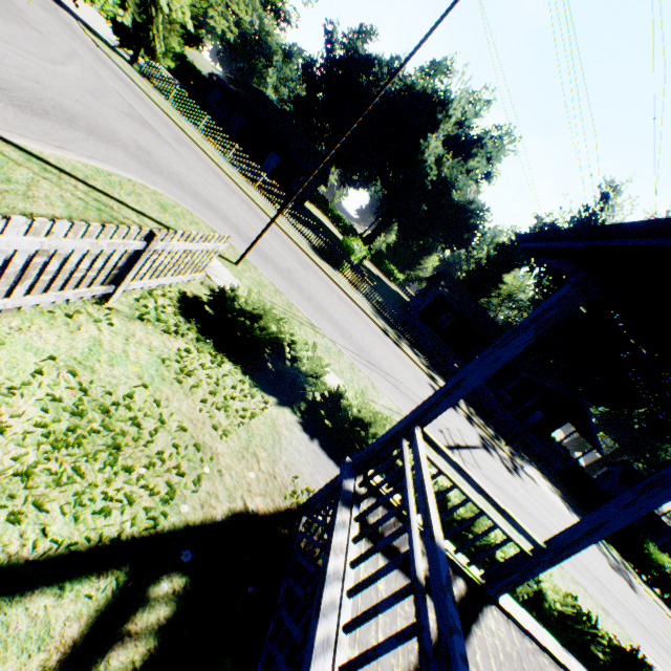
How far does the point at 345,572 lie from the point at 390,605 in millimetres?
635

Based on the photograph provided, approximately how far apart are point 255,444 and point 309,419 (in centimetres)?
174

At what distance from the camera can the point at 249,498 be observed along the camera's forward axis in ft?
13.6

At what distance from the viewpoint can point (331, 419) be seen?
21.4 feet

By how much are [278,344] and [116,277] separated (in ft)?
9.40

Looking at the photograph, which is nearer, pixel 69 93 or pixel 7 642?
pixel 7 642

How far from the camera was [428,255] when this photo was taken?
230 feet

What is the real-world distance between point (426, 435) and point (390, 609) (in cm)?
175

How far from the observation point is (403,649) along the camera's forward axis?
2910 mm

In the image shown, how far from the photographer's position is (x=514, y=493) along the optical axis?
48.1 feet

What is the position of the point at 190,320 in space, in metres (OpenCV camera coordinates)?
(-2.54, -0.27, 5.88)

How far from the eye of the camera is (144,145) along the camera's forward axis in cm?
1129

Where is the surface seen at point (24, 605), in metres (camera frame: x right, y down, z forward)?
(-2.04, 1.78, 2.21)

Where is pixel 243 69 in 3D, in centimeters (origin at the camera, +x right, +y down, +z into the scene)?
(-2059, -5966, 7531)

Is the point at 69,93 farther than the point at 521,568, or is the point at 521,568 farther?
the point at 69,93

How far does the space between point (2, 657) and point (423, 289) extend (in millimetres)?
44483

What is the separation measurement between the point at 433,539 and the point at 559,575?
1219 centimetres

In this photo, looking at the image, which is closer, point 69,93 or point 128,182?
point 128,182

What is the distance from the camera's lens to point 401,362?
55.7 ft

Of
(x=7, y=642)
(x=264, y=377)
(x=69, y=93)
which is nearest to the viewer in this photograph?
(x=7, y=642)

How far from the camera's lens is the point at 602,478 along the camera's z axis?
45281 mm

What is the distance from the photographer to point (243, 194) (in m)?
18.3

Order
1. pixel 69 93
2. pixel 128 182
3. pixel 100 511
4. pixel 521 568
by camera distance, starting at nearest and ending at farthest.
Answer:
pixel 100 511, pixel 521 568, pixel 128 182, pixel 69 93
